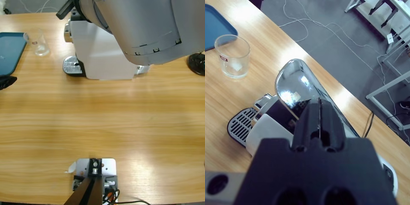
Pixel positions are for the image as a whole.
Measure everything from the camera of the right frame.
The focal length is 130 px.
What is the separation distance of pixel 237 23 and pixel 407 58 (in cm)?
383.1

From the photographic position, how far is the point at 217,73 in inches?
13.38

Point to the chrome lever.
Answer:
(296,88)

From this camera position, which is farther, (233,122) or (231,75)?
(231,75)

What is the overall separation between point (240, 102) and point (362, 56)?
2.386 metres

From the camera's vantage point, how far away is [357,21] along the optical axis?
2.832m

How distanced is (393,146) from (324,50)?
5.381 ft

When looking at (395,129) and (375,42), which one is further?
(375,42)

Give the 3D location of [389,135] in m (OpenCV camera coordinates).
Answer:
(0.354, 0.142, 0.519)

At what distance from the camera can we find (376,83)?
6.763 ft

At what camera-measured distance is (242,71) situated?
1.130 ft

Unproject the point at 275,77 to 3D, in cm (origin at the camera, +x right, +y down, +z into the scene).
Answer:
(-10.0, -7.6, 40.5)

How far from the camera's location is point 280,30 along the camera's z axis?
50.4 cm

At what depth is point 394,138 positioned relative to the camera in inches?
20.67

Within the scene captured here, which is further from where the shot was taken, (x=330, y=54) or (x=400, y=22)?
(x=400, y=22)

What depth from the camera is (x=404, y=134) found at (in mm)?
1758

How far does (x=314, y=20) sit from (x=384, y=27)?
6.983 feet

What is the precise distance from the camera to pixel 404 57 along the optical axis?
9.759 ft
